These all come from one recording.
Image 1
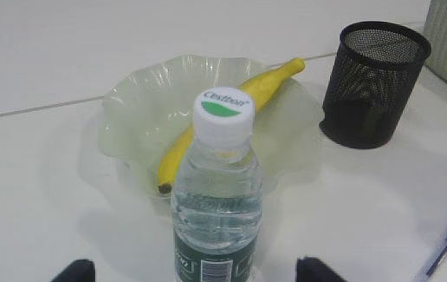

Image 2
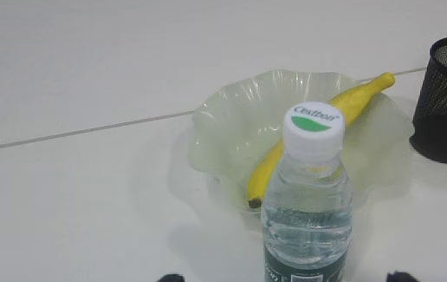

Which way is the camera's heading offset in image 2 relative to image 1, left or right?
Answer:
left
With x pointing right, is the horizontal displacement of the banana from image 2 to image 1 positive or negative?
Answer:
negative
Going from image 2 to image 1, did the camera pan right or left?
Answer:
right
